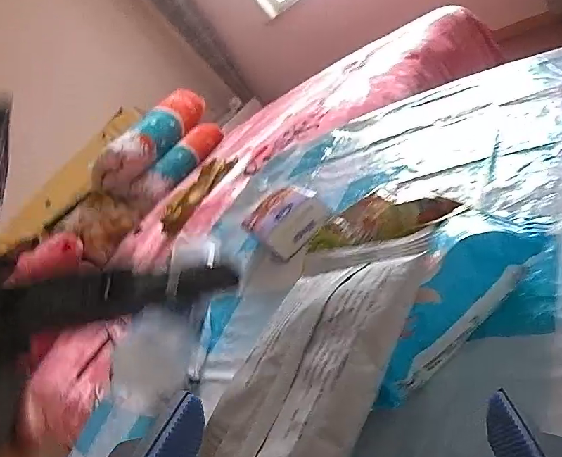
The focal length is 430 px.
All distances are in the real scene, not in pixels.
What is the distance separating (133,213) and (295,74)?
1577mm

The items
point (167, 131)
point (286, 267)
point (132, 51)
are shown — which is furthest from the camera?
point (132, 51)

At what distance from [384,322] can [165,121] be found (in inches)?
89.29

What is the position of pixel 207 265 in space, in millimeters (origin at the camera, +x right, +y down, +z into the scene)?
(-33, 16, 189)

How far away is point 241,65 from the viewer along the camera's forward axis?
124.88 inches

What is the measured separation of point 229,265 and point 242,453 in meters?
0.084

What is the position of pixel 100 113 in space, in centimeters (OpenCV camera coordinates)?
(-123.4, -79.0, 269.1)

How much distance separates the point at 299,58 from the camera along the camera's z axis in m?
2.924

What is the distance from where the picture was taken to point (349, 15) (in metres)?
2.559

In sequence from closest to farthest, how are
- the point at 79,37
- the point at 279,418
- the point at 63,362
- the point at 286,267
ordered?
the point at 279,418
the point at 286,267
the point at 63,362
the point at 79,37

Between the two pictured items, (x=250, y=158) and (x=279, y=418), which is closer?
(x=279, y=418)

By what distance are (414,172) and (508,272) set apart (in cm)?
15.9

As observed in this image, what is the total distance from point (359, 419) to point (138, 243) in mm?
1623

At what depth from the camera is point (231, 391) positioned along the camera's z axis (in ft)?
0.568

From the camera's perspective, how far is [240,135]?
6.618ft

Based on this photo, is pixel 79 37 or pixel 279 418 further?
pixel 79 37

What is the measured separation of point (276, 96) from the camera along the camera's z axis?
10.558 feet

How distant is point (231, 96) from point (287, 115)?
75.90 inches

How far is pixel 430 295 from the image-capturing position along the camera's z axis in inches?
5.74

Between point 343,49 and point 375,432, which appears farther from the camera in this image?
point 343,49

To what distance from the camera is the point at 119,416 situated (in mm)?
319

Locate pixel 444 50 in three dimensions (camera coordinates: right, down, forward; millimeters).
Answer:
(456, -537, 1134)

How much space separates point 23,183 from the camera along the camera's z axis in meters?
2.261
